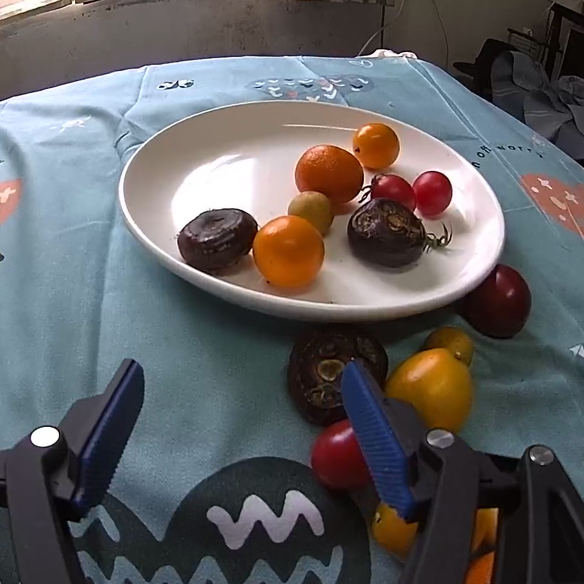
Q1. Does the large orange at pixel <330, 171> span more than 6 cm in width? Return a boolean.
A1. false

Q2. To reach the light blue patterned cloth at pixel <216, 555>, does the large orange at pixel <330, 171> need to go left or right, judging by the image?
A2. left

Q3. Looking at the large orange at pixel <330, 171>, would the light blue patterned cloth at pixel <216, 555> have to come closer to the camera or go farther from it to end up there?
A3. farther

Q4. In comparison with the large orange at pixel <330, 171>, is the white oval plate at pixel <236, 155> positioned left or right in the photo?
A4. left

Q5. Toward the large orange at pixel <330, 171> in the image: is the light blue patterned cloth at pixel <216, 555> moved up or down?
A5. up

